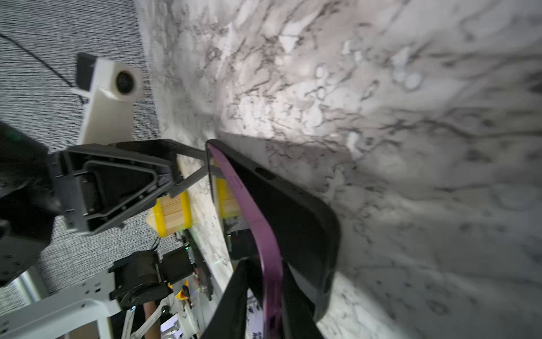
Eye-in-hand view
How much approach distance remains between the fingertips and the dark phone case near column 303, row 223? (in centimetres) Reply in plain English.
The approach-axis offset between the TCP and the dark phone case is 0.8 cm.
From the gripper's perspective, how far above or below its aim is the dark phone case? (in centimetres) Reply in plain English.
The vertical component of the dark phone case's offset from the gripper axis, in the wrist image, is 2.2 cm up.
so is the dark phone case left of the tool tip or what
nope
